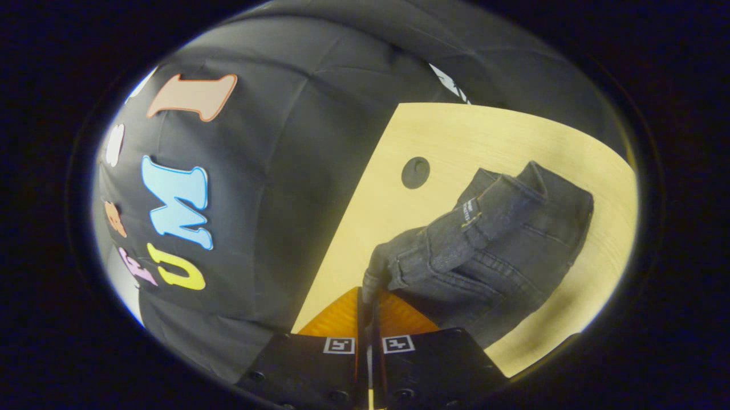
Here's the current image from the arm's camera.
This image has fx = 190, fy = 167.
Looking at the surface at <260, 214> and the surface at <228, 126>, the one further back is the surface at <260, 214>.
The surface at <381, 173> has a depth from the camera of 0.353 m.
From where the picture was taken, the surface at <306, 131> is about 0.400 m away.
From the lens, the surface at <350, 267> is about 0.359 m away.
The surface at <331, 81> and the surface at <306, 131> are 0.168 m apart.
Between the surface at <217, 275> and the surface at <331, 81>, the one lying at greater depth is the surface at <217, 275>.
